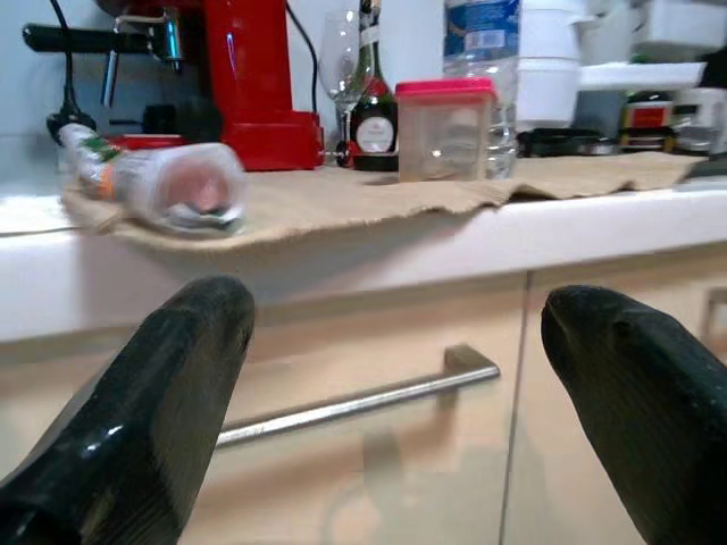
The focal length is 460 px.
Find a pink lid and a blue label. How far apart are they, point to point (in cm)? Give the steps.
Pink lid: at (483, 85), depth ≈ 29.3 cm
Blue label: at (483, 28), depth ≈ 35.5 cm
Offset across the image ≈ 7.0 cm
Depth offset = 35.5 - 29.3 = 6.2 cm
Total distance = √(offset across the image² + depth offset²) = √(7.0² + 6.2²) = 9.4 cm
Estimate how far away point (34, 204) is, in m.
0.187
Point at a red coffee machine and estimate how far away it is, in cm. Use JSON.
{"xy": [233, 39], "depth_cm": 51.5}
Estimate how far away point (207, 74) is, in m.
0.529
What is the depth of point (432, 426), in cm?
27.6
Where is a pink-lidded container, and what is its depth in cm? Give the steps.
Location: (443, 112)
Edge pixels: (398, 130), (489, 128)
Size in the image = √((489 - 398)² + (130 - 128)²) = 91 px
True size ≈ 6.0 cm
Distance from the camera = focal length × true size / size in the image = 460 × 6.0 / 91 = 30.3 cm
